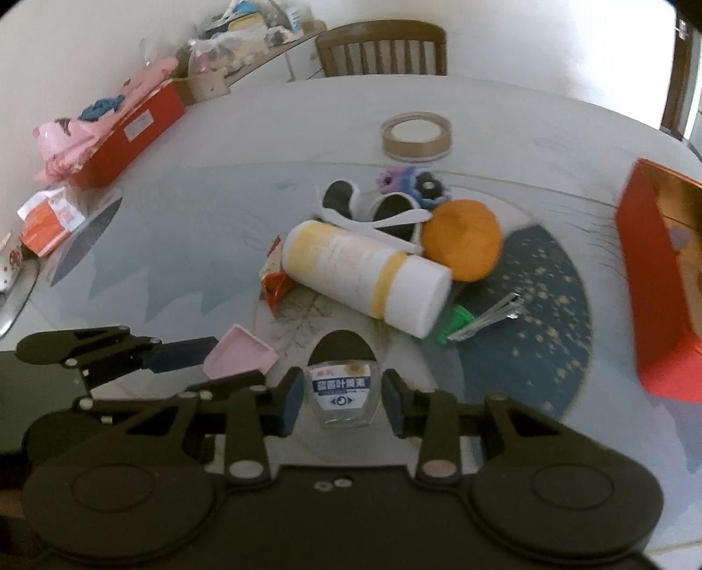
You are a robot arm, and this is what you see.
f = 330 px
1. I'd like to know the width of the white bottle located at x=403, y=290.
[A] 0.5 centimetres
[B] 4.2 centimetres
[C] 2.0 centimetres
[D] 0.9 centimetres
[B] 4.2 centimetres
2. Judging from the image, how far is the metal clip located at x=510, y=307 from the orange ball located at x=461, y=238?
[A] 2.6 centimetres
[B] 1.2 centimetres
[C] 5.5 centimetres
[C] 5.5 centimetres
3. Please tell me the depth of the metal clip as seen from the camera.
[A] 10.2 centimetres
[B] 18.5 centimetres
[B] 18.5 centimetres
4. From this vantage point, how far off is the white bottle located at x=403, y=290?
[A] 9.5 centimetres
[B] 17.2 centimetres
[B] 17.2 centimetres
